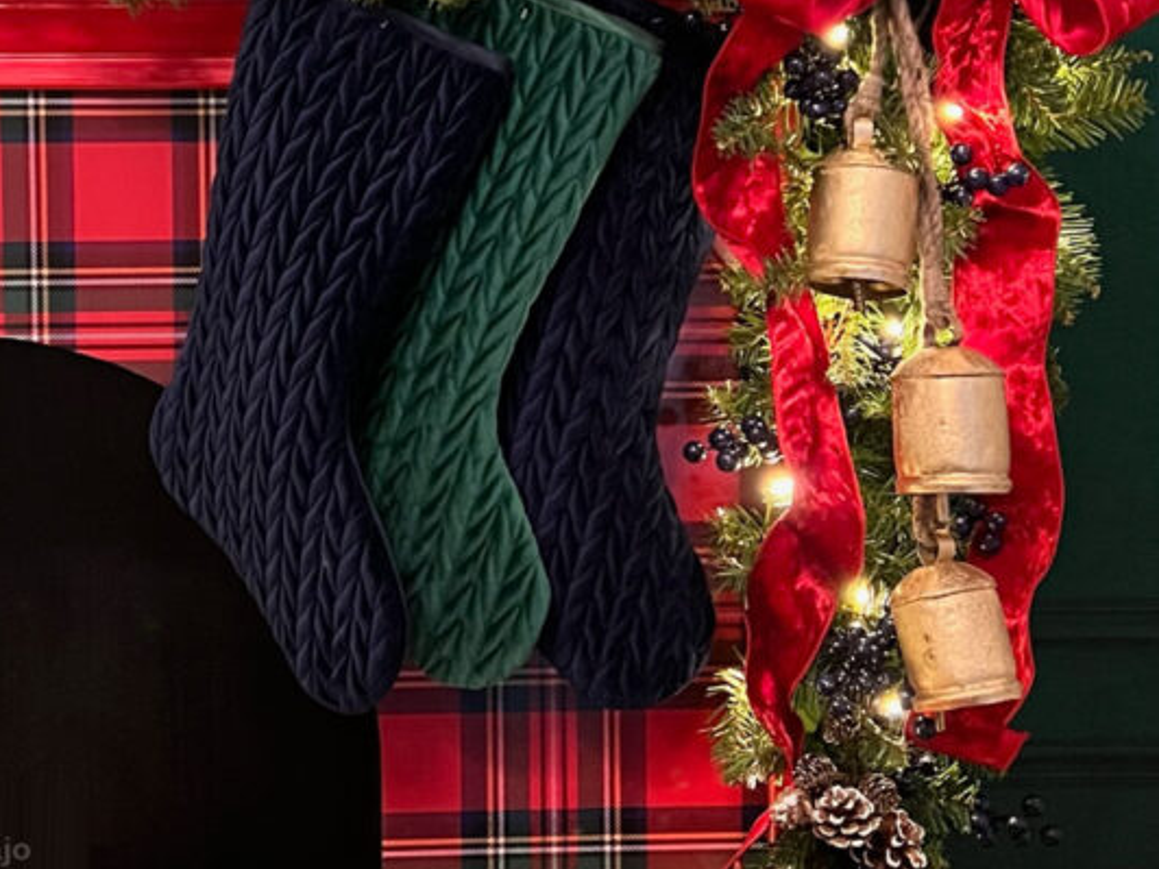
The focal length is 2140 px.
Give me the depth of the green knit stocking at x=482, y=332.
roughly 1.48 m
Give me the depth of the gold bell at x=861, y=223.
roughly 1.35 m
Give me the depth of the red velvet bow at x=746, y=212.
roughly 1.46 m
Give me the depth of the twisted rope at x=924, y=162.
roughly 1.38 m
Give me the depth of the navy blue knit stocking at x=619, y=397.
roughly 1.51 m
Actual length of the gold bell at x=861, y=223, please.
roughly 0.11 m
